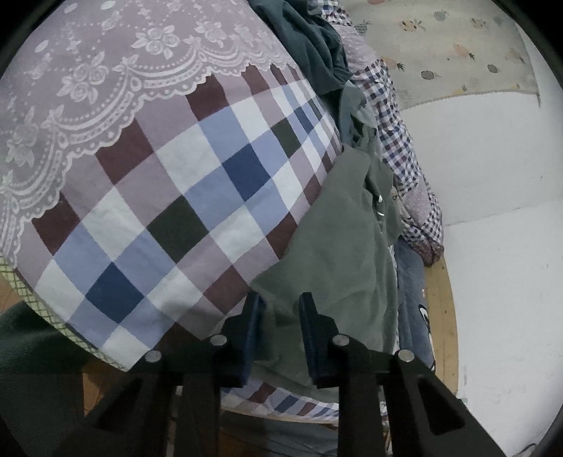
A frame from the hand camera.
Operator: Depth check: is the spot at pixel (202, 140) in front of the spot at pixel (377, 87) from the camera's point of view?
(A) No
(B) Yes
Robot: (B)
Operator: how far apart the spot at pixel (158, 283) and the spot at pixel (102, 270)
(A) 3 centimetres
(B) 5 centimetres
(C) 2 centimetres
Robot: (A)
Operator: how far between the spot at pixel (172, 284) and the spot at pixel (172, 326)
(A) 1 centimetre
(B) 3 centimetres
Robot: (B)
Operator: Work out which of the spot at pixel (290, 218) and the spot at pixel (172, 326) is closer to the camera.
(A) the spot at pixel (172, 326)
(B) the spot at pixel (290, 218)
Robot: (A)
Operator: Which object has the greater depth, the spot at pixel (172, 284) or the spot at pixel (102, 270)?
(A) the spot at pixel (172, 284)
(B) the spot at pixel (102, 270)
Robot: (A)
